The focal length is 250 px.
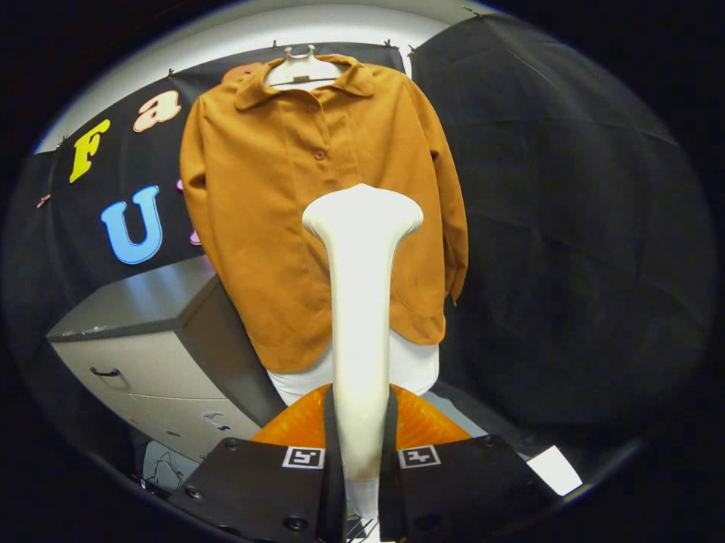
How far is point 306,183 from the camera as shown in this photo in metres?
0.334

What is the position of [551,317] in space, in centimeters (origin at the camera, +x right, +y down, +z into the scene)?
(53.7, 14.1, 54.0)

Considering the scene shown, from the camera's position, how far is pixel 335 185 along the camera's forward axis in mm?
343

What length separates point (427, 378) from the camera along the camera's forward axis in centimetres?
47.2

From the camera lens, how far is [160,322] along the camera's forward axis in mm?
200

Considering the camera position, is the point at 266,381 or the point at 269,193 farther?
the point at 266,381

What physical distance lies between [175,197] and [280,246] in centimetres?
71.9

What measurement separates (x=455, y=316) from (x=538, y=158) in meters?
0.745

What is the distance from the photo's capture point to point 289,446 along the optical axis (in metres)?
0.061

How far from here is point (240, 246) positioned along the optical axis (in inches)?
12.91

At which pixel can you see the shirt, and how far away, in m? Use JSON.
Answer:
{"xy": [282, 188], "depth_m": 0.329}

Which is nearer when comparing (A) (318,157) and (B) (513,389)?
(A) (318,157)

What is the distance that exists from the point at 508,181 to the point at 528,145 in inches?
5.87

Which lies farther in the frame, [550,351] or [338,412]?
[550,351]

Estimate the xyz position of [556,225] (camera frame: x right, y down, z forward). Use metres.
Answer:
(0.497, -0.141, 0.479)

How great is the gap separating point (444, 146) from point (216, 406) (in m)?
0.624

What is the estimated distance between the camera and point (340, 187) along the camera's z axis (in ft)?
1.133

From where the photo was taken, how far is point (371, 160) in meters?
0.347
